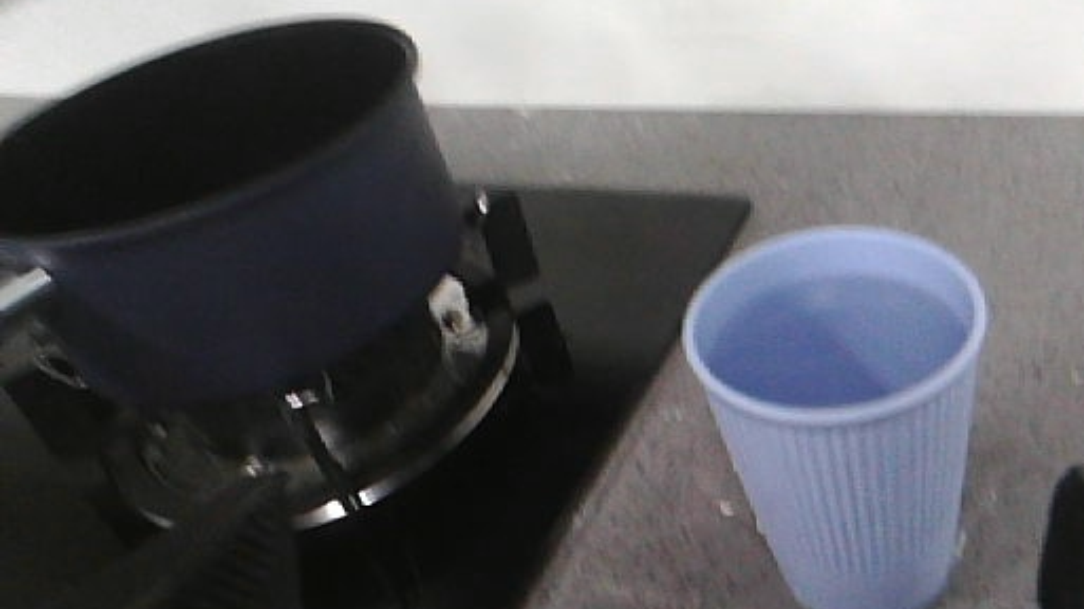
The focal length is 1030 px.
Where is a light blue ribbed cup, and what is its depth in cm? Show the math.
Pixel: (833, 339)
Edges: (797, 598), (848, 227)
Span in the image = √((848 - 797)² + (598 - 227)²) = 374 px
Physical span ≈ 11.9 cm
Depth = focal length × physical span / span in the image = 1030 × 11.9 / 374 = 32.8 cm
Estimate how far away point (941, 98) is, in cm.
57.2
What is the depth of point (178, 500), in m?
0.420
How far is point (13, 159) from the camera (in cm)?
39.0
